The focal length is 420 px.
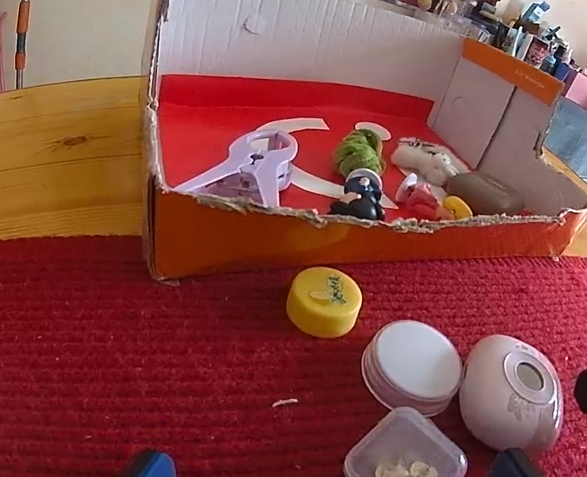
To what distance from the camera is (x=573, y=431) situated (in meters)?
0.141

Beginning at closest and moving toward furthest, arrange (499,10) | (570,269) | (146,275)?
(146,275)
(570,269)
(499,10)

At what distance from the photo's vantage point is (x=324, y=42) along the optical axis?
0.322 metres

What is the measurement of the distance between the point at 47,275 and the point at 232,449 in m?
0.112

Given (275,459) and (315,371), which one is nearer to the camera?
(275,459)

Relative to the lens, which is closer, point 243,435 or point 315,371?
point 243,435

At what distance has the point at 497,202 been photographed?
24.6 cm

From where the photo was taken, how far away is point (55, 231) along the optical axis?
0.623 feet

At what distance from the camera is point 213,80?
31.1 cm

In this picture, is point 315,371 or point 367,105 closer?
point 315,371

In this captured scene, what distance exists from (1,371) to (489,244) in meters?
0.238

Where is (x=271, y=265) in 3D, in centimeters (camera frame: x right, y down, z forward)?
(-0.9, 1.1, 17.6)

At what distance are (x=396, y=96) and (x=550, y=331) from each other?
255 mm

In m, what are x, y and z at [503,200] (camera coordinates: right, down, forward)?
(0.135, -0.031, 0.247)

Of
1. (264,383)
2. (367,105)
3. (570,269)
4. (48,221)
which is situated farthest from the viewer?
(367,105)

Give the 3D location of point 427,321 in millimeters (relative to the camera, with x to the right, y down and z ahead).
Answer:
(61, 37, 179)

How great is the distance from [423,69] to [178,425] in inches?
14.07

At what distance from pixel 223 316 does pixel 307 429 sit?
2.21 inches

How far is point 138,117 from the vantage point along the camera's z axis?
0.314 meters

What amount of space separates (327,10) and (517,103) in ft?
0.560

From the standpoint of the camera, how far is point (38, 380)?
12.1cm

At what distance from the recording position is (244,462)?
0.114 m

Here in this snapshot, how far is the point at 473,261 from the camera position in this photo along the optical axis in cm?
22.9
